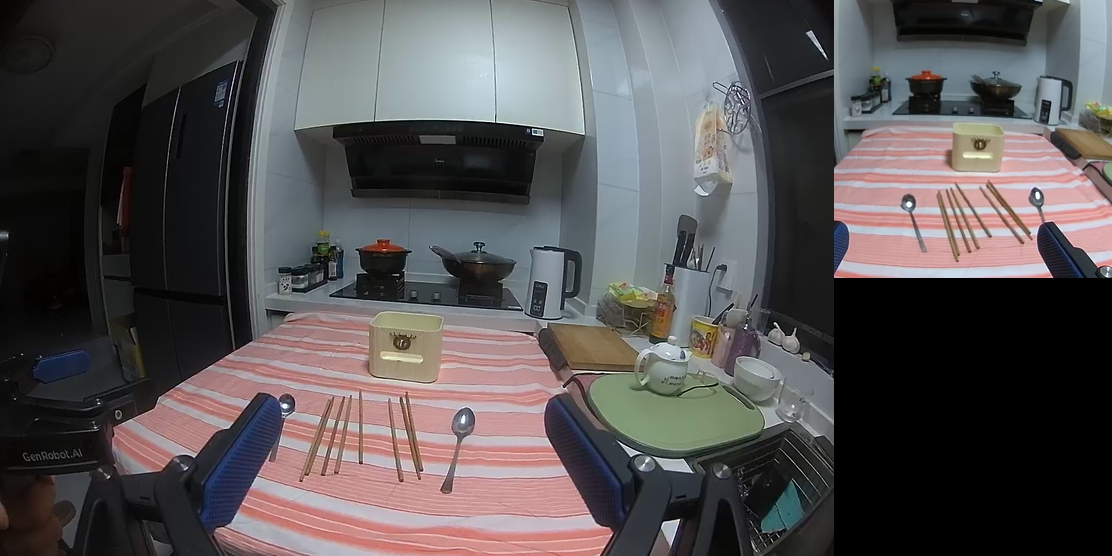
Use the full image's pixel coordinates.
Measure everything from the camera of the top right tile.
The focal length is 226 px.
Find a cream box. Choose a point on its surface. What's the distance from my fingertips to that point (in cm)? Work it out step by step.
Where the fingertips would meet: pixel (941, 217), depth ≈ 13.1 cm
Cream box: pixel (977, 151), depth ≈ 68.4 cm
Ahead = object depth − fingertip depth = 68.4 − 13.1 = 55.3 cm
Right of the fingertips ≈ 11.1 cm
Down from the fingertips ≈ -5.8 cm
Distance = √(ahead² + right² + down²) = √(55.3² + 11.1² + (-5.8)²) = 56.7 cm
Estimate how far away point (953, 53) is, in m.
1.461
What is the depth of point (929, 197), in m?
0.579
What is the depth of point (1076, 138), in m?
0.814
